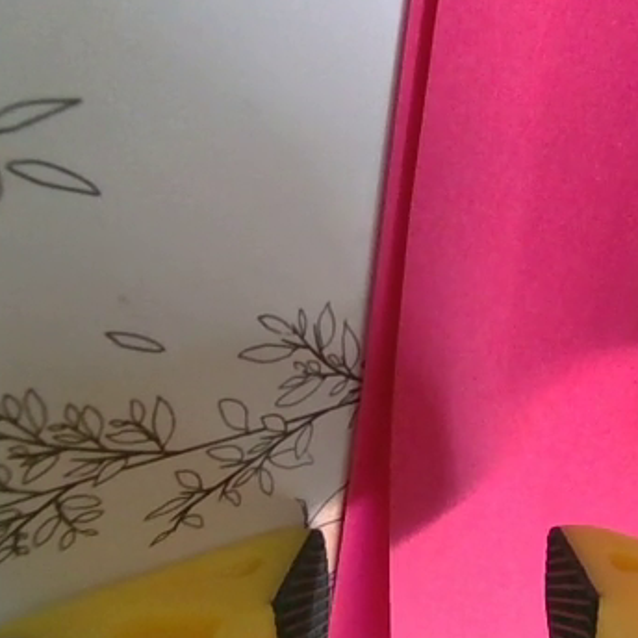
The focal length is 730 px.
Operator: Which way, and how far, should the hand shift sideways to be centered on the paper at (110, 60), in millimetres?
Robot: For the paper at (110, 60): 27 mm to the left.
